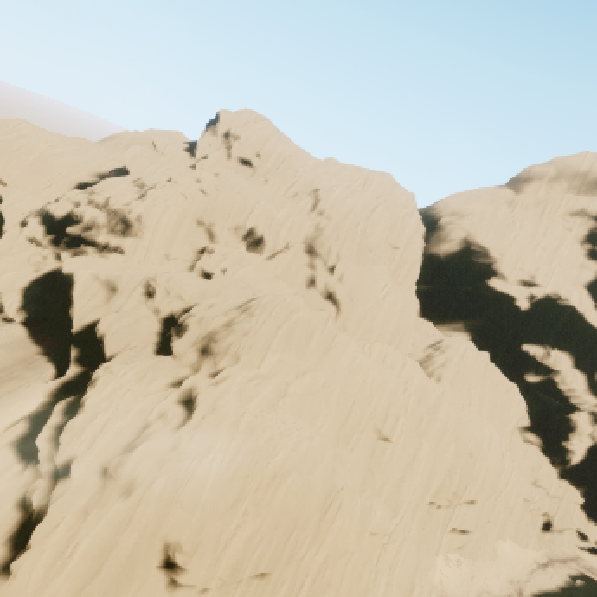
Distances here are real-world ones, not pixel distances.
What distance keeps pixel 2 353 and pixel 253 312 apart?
19917 mm

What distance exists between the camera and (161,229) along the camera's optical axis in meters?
49.7

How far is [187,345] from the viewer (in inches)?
1402

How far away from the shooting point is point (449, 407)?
5020 centimetres

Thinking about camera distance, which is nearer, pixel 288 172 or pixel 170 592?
pixel 170 592

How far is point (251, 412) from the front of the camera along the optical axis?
2970 cm

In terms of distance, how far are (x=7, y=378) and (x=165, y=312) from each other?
38.0 ft

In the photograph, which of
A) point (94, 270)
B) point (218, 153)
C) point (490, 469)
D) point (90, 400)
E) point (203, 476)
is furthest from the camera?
point (218, 153)

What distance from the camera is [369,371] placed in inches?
1637

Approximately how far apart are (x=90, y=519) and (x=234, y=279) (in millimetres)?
25859

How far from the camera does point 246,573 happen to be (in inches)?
999

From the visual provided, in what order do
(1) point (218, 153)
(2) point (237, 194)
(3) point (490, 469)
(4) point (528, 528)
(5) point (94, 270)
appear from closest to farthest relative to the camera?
(5) point (94, 270) < (3) point (490, 469) < (2) point (237, 194) < (4) point (528, 528) < (1) point (218, 153)

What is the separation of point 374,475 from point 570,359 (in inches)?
1355

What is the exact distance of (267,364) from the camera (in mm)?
34162

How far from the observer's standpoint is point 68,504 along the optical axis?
82.3 ft

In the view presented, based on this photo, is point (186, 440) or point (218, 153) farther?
point (218, 153)

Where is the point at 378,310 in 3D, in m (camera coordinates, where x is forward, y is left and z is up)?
(52.89, -7.30, -1.17)

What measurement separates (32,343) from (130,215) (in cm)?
1415

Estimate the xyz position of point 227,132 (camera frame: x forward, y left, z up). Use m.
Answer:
(63.35, 8.33, 19.02)

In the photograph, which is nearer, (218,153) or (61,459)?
(61,459)

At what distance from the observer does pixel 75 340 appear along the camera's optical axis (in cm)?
3954

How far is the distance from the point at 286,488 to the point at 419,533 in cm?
2156

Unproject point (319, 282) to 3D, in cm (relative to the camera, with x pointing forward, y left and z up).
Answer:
(5354, -181, 147)
